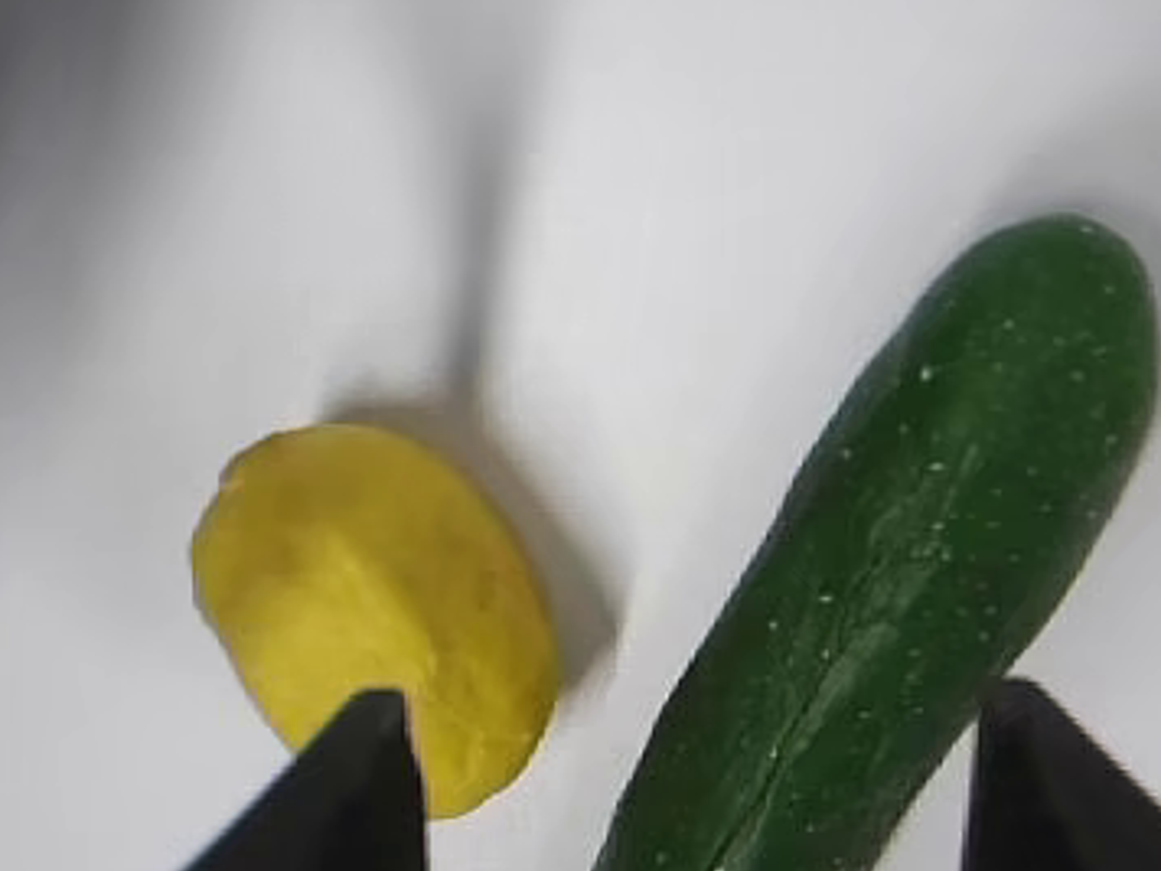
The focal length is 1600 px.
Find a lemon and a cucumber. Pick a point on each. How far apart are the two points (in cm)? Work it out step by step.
Lemon: at (373, 601), depth ≈ 24.1 cm
Cucumber: at (865, 654), depth ≈ 23.1 cm
Gap across the image ≈ 7.3 cm
Depth gap = 24.1 − 23.1 = 1.0 cm
Distance = √(gap across the image² + depth gap²) = √(7.3² + 1.0²) = 7.4 cm
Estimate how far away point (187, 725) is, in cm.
30.2
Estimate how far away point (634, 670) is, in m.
0.283
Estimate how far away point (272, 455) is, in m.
0.252
